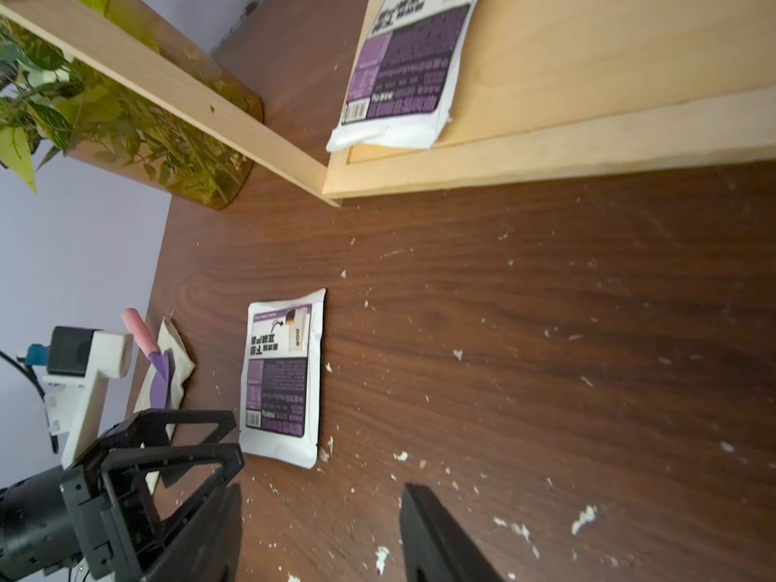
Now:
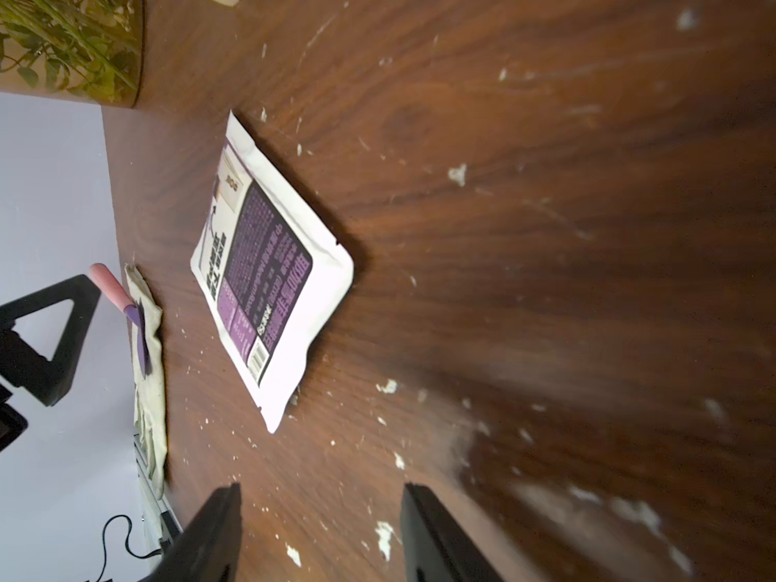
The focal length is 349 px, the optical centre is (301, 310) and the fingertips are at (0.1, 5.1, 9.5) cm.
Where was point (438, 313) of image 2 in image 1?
[438, 419]
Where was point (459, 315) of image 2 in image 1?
[449, 422]
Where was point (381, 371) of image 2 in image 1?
[398, 446]
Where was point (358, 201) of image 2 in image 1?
[400, 346]
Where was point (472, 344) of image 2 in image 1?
[454, 439]
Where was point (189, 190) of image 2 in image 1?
[258, 289]
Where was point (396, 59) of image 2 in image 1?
[435, 289]
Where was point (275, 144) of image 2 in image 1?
[348, 293]
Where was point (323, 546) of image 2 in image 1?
[327, 571]
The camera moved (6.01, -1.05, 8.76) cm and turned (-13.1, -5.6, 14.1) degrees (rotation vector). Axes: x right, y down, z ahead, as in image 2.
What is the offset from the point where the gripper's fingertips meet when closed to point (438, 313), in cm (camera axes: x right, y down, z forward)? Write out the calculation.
Same point in image 1: (438, 419)
Lens distortion: small
Without the rotation = (438, 419) rotated by (13.1, 5.6, -14.1) degrees = (487, 299)
Shift in x = 487 - 438 = 49 px
Pixels from centre = 487 - 301 = 186 px
Depth = (focal length · move right - pixels from centre · move ahead) / shift = (349 · 6.01 - 186 · 8.76) / 49 = (2097.49 - 1629.36) / 49 = 468.13 / 49 = 9.6 cm
Right of the camera = (x - centre x) · depth / focal length = (438 - 301) · 9.6 / 349 = 3.8 cm
Down from the camera = (y - centre y) · depth / focal length = (313 - 310) · 9.6 / 349 = 0.1 cm
Offset = (right, down, depth) - fingertips = (3.8, 0.1, 9.6) - (0.1, 5.1, 9.5) = (3.7, -5.0, 0.1) cm
Would closing now pinch that exact spot? no
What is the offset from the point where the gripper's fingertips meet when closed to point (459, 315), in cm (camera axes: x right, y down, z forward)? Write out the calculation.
Same point in image 1: (449, 422)
Lens distortion: small
Without the rotation = (449, 422) rotated by (13.1, 5.6, -14.1) degrees = (499, 299)
Shift in x = 499 - 459 = 40 px
Pixels from centre = 499 - 301 = 198 px
Depth = (focal length · move right - pixels from centre · move ahead) / shift = (349 · 6.01 - 198 · 8.76) / 40 = (2097.49 - 1734.48) / 40 = 363.01 / 40 = 9.1 cm
Right of the camera = (x - centre x) · depth / focal length = (459 - 301) · 9.1 / 349 = 4.1 cm
Down from the camera = (y - centre y) · depth / focal length = (315 - 310) · 9.1 / 349 = 0.1 cm
Offset = (right, down, depth) - fingertips = (4.1, 0.1, 9.1) - (0.1, 5.1, 9.5) = (4.0, -5.0, -0.4) cm
Would closing now pinch that exact spot? no
